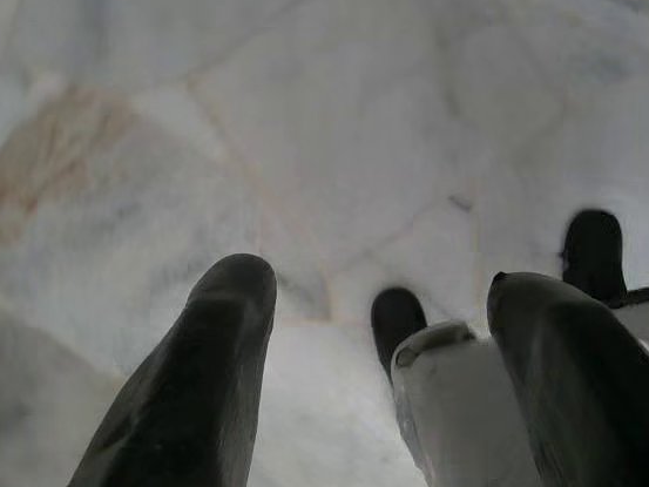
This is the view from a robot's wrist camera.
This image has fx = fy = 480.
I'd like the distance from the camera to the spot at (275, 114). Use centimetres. Roughly 59.8 cm from the viewpoint.
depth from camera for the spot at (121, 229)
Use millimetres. Roughly 619 mm.
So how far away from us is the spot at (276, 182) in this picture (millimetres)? Its depth is about 604 mm.
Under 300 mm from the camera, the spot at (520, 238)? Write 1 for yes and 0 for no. 0
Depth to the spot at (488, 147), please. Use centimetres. 58.9 cm, roughly.
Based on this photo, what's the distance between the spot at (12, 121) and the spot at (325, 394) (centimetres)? Roughly 53.4 cm.
